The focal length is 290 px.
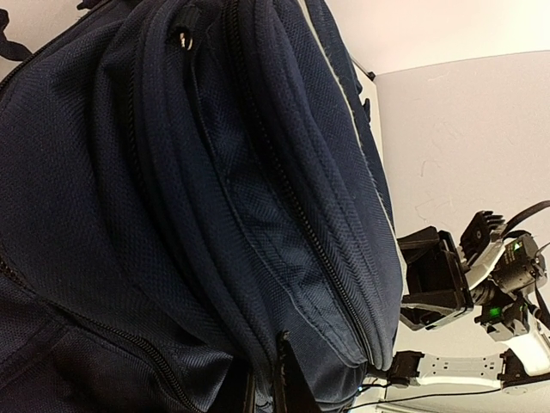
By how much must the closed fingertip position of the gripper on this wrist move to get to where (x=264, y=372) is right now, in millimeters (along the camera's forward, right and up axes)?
(-14, -1, -1)

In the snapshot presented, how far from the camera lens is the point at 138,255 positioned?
78mm

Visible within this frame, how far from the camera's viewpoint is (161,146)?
73mm

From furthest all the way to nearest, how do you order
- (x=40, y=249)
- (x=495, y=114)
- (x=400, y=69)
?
1. (x=400, y=69)
2. (x=495, y=114)
3. (x=40, y=249)

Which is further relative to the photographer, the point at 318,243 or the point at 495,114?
the point at 495,114

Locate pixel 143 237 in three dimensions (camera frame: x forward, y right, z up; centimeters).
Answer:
(7.8, -3.5, -1.0)

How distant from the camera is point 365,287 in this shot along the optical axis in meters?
0.095

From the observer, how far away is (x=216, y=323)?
0.082 metres

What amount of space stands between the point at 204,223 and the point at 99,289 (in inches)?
1.68

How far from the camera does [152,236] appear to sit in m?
0.079

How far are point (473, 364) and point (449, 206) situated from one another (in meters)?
0.414

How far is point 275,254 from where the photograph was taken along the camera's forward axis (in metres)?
0.089

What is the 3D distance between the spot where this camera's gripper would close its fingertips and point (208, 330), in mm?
25

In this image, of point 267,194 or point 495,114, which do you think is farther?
point 495,114

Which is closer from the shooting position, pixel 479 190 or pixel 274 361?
pixel 274 361

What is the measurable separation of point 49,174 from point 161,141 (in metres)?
0.039

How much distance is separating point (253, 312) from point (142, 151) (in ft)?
0.181

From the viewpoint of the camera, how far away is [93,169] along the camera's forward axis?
7.8cm

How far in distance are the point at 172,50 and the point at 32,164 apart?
0.056 m

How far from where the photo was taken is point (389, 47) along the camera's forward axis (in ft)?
2.137

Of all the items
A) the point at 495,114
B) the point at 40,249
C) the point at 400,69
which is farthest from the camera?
the point at 400,69

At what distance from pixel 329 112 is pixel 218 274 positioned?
5.9 centimetres

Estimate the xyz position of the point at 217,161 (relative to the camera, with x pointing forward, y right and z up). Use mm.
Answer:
(84, -14, 12)

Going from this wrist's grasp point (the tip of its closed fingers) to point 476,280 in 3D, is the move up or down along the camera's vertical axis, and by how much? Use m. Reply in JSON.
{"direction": "down", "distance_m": 0.030}

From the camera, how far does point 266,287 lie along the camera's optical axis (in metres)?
0.089

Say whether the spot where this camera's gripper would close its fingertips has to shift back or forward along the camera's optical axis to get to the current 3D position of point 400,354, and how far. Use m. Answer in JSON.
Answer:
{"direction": "forward", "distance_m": 0.487}

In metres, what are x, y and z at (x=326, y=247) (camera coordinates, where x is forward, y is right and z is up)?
(0.087, 0.018, -0.014)
